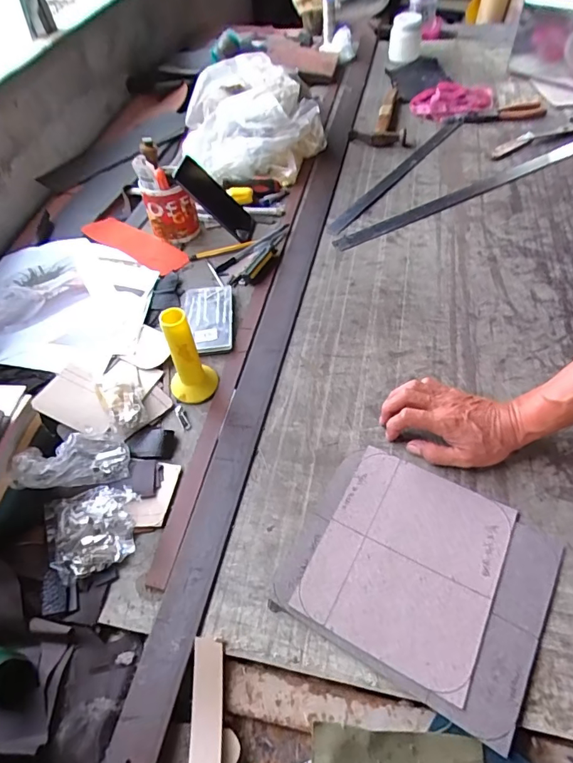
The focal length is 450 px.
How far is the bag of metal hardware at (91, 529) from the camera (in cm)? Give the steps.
Opposite edges: (90, 489), (90, 575)
Physical size: about 8.9 cm
Apparent size = 575 - 489 = 86 px
Depth = focal length * physical size / apparent size = 450 * 8.9 / 86 = 46.6 cm
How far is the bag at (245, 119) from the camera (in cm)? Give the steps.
Opposite edges: (182, 143), (326, 143)
Physical size: about 28.0 cm
Apparent size = 326 - 182 = 144 px
Depth = focal length * physical size / apparent size = 450 * 28.0 / 144 = 87.5 cm
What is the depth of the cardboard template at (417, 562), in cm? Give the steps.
Opposite edges: (315, 546), (485, 627)
Physical size: about 18.4 cm
Apparent size = sqrt((485 - 315)^2 + (627 - 546)^2) = 188 px
Depth = focal length * physical size / apparent size = 450 * 18.4 / 188 = 44.0 cm
